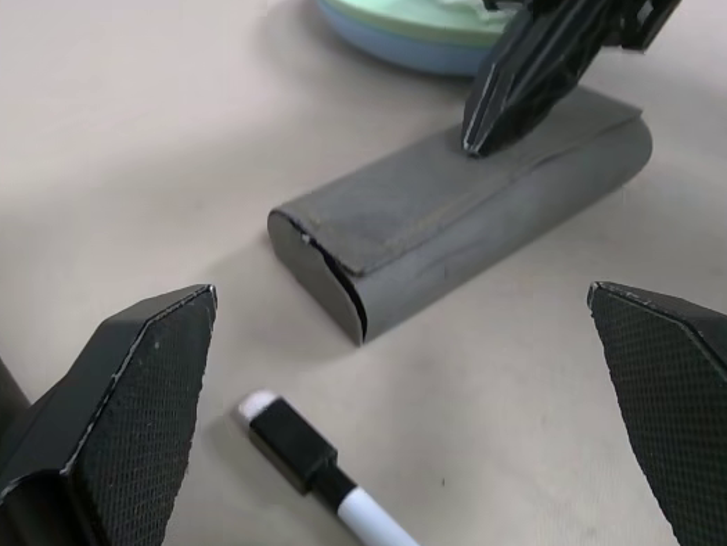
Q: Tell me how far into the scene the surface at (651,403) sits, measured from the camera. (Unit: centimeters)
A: approx. 8.4 centimeters
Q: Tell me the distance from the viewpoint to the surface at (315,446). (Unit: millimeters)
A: approx. 140 millimeters
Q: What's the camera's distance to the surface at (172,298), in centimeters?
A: approx. 9.0 centimeters
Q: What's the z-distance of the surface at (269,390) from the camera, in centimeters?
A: approx. 16.0 centimeters
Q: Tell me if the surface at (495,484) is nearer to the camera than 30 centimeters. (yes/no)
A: yes
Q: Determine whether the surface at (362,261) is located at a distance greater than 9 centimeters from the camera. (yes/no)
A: yes
